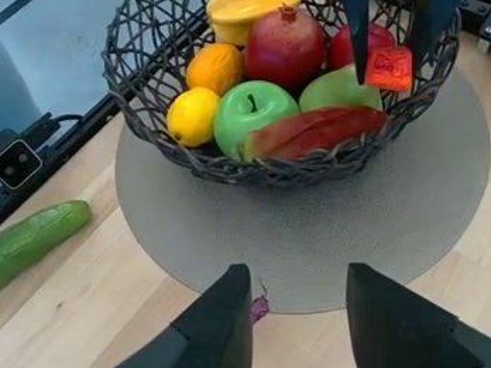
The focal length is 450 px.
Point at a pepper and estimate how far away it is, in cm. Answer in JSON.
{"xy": [320, 129], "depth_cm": 35.6}
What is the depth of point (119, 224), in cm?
44.7
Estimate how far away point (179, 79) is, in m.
0.519
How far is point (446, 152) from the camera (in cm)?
43.5
